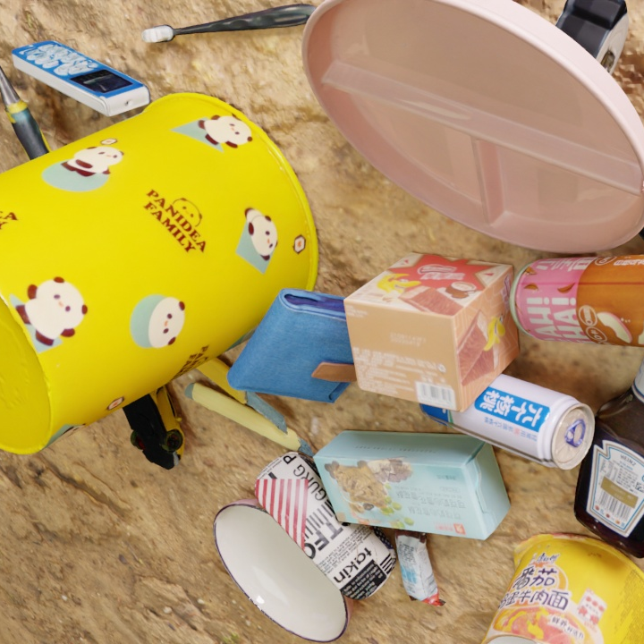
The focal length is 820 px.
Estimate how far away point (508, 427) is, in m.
0.595
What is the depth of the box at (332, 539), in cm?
82.8
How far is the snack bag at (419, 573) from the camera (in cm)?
80.7
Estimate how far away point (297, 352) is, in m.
0.683
